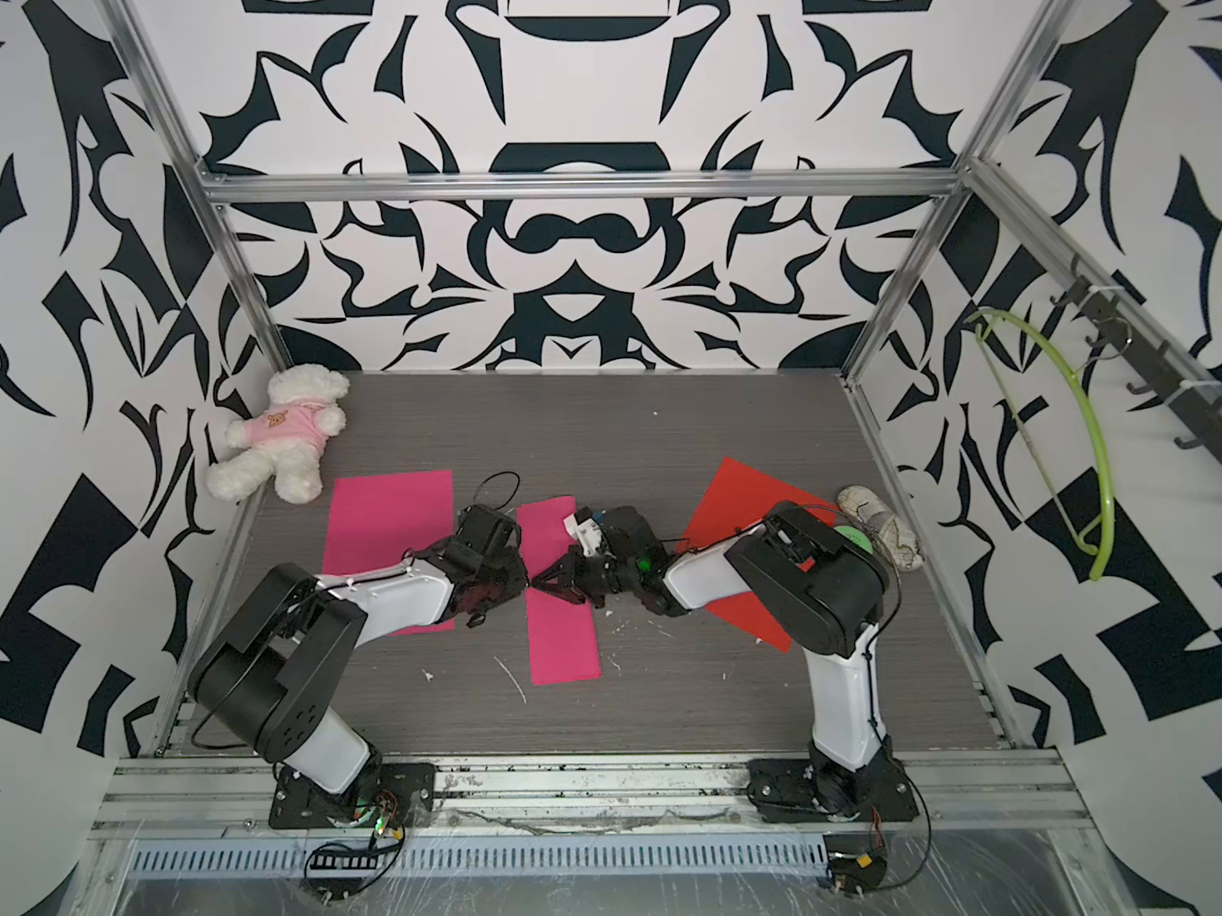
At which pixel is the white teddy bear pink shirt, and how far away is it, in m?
(285, 445), 1.015 m
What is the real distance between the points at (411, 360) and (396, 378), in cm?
4.9
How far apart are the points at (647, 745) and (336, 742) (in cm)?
41.9
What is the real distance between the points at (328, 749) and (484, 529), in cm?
28.3
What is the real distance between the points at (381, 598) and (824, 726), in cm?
48.6
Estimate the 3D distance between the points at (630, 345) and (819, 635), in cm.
78.6
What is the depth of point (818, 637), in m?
0.531
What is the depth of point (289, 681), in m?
0.450
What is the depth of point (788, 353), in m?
1.244
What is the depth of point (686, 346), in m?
1.226
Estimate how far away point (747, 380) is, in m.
1.259
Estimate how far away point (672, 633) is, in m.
0.891
